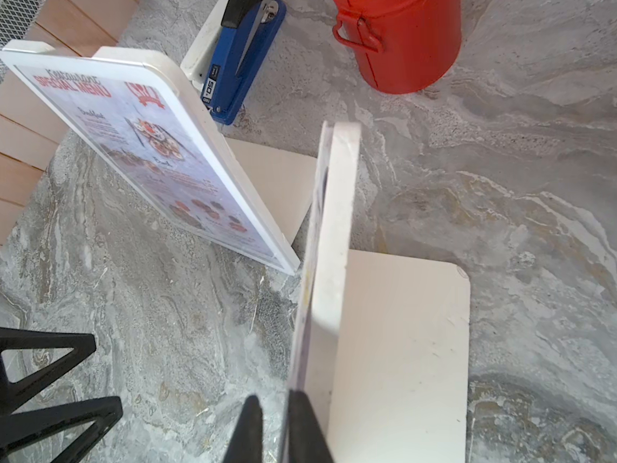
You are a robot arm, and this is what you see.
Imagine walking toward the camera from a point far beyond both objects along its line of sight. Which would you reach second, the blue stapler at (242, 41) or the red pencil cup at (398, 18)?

The red pencil cup

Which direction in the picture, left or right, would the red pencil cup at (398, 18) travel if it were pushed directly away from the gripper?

Right

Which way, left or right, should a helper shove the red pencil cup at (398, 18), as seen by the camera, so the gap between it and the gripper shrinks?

Left

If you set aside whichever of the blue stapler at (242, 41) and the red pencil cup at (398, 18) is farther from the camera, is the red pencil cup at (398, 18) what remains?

Yes

